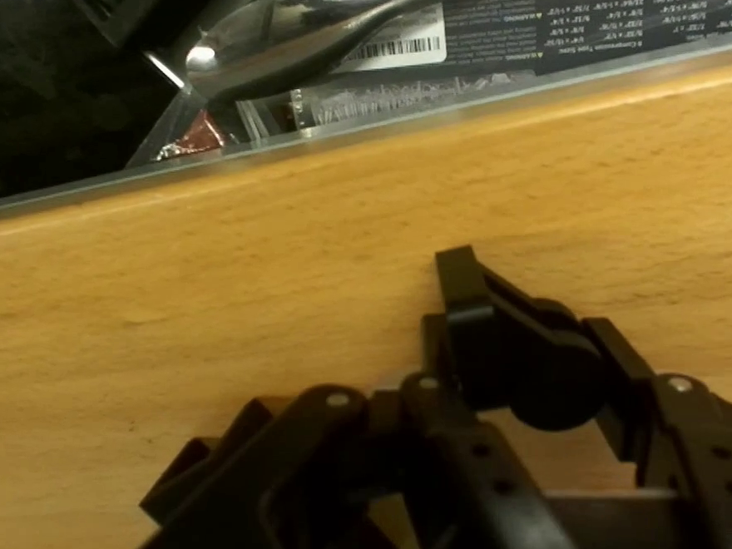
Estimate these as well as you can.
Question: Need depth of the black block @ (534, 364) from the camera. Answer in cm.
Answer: 14.1

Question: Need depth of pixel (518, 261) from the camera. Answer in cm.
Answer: 16.4

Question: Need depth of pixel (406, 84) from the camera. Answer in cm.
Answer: 27.1

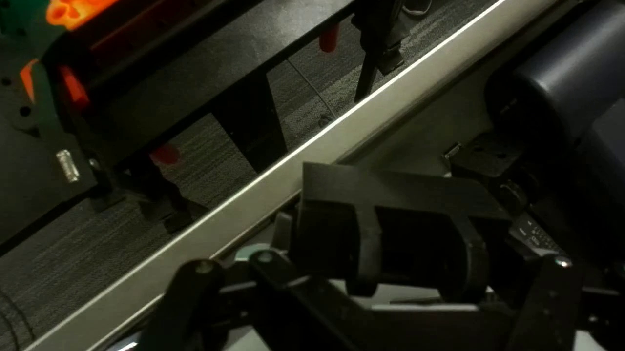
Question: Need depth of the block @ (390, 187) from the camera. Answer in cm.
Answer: 13.8

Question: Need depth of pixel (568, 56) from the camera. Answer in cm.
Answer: 18.9

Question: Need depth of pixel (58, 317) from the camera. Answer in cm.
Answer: 103.0

